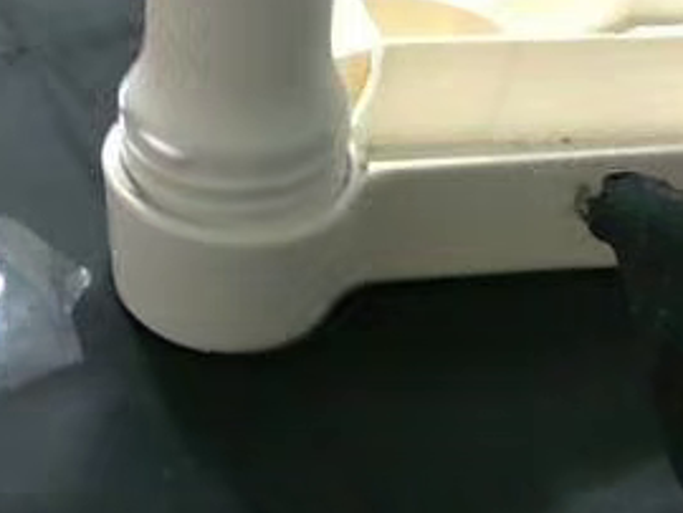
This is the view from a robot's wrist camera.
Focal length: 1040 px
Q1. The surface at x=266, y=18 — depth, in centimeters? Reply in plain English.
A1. The surface at x=266, y=18 is at a depth of 18.7 cm.

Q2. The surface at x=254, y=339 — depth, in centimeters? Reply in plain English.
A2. The surface at x=254, y=339 is at a depth of 22.7 cm.

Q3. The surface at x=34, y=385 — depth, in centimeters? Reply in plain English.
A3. The surface at x=34, y=385 is at a depth of 21.6 cm.

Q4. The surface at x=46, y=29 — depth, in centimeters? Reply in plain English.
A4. The surface at x=46, y=29 is at a depth of 31.9 cm.

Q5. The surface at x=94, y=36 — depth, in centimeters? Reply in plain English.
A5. The surface at x=94, y=36 is at a depth of 32.0 cm.

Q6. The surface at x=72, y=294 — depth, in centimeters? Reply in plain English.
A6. The surface at x=72, y=294 is at a depth of 23.5 cm.

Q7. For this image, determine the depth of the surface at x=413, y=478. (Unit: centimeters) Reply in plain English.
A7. The surface at x=413, y=478 is at a depth of 21.2 cm.

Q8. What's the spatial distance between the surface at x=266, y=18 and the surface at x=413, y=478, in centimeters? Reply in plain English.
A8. The distance separating the surface at x=266, y=18 and the surface at x=413, y=478 is roughly 9.5 cm.

